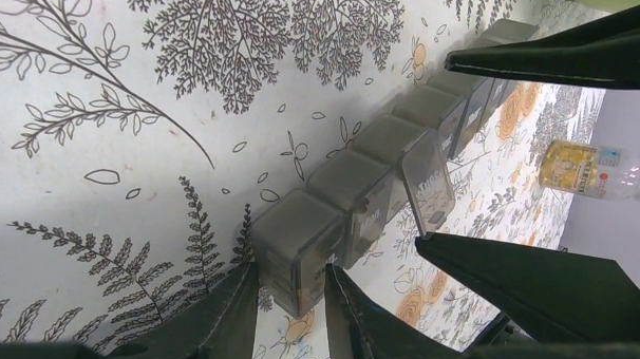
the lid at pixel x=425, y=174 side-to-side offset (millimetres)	right 56
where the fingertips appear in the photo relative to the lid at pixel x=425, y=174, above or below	below
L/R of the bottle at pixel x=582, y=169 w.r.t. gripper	right
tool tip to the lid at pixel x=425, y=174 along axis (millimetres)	45
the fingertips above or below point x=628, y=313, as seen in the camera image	above
